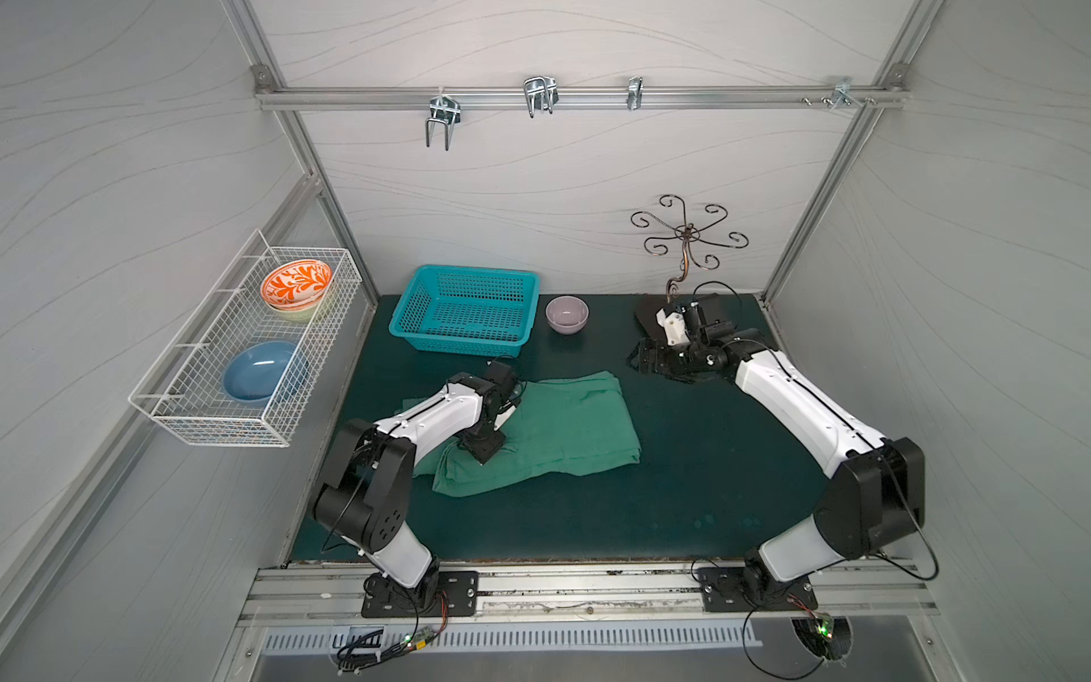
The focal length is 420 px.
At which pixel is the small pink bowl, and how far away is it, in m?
(566, 314), 1.145 m
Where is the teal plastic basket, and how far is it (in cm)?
(497, 306), 120.1 cm
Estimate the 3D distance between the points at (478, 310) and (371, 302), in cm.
32.8
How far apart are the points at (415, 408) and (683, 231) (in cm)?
67.9
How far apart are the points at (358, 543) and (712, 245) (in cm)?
82.7
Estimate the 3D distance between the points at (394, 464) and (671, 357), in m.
0.49
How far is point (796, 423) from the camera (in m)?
0.52
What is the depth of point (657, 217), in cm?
94.2
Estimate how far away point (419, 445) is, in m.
0.48
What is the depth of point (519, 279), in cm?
115.7
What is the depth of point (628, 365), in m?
0.83
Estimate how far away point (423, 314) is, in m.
1.16
